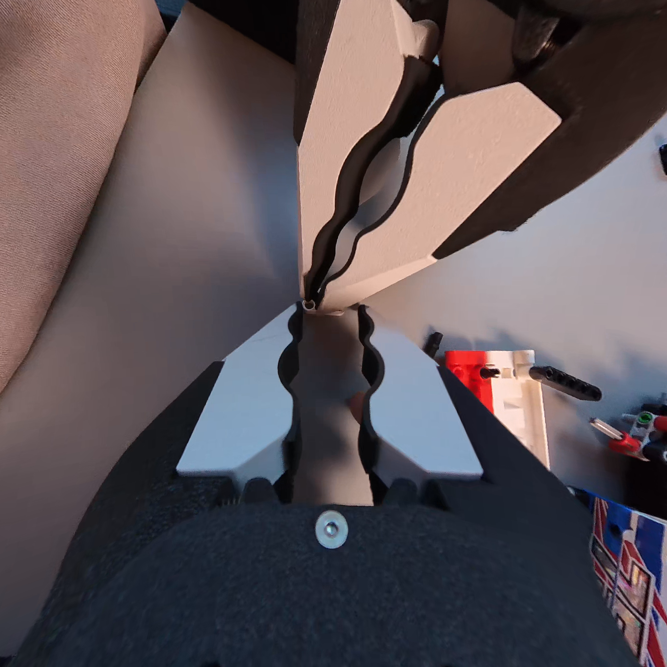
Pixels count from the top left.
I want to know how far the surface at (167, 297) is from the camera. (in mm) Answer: 152
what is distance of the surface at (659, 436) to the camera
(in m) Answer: 0.139
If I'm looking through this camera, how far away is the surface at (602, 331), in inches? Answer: 6.5
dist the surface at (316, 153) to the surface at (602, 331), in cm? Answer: 19.0
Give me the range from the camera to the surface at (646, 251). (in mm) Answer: 175
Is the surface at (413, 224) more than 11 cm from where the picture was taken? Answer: no
